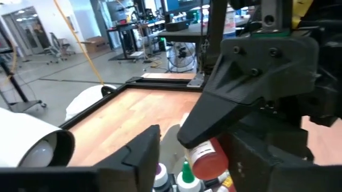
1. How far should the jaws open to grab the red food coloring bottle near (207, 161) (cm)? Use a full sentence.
Width-wise, the red food coloring bottle near (207, 161) comes in at 1.9 centimeters.
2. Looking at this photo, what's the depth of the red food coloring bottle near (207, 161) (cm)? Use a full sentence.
The camera sees the red food coloring bottle near (207, 161) at a depth of 8.6 centimeters.
